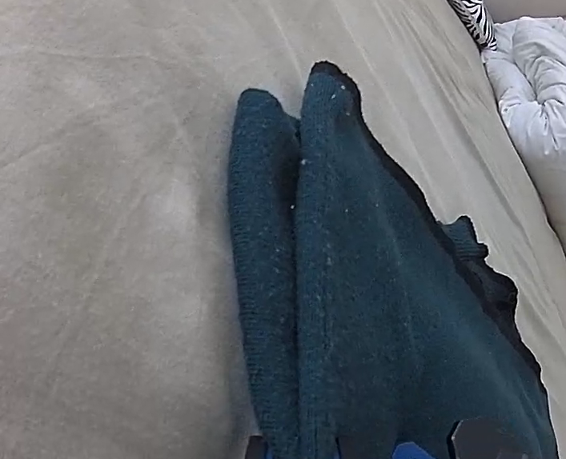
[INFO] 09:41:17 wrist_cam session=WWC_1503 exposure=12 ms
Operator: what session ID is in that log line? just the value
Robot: WWC_1503
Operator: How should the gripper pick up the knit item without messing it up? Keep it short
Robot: pinch all layers, lift slowly
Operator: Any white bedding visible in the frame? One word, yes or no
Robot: Yes
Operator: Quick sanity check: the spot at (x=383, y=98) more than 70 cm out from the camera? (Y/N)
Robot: N
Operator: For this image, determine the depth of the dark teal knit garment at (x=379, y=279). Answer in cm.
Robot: 17.0 cm
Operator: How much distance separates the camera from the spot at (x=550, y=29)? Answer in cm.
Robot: 114.4 cm
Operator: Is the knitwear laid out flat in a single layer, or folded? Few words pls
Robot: folded, a bit unevenly
